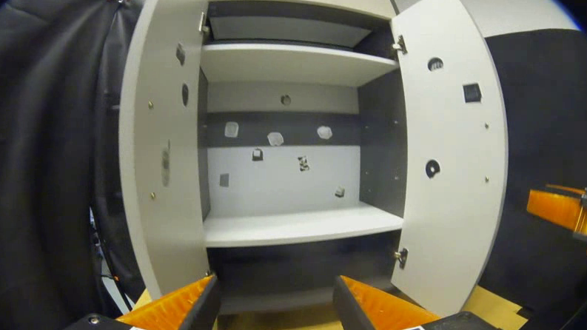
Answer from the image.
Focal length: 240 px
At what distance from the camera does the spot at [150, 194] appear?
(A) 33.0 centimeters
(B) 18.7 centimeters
B
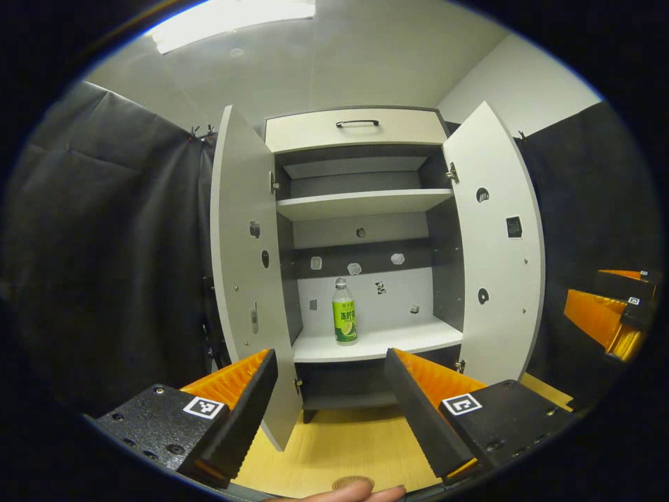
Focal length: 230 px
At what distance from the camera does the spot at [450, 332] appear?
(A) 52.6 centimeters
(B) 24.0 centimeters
A
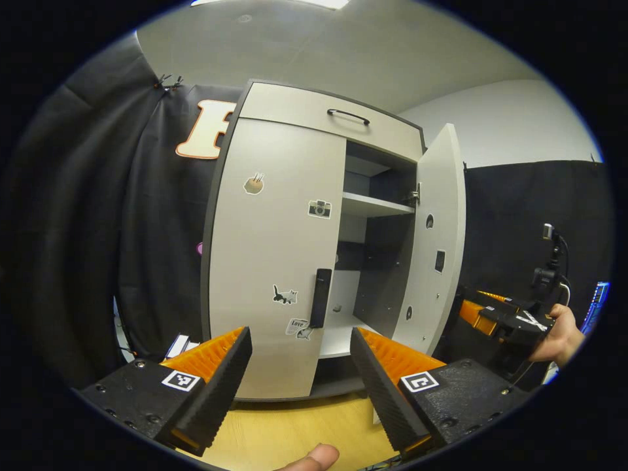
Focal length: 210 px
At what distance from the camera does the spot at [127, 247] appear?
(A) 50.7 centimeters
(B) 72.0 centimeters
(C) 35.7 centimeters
A
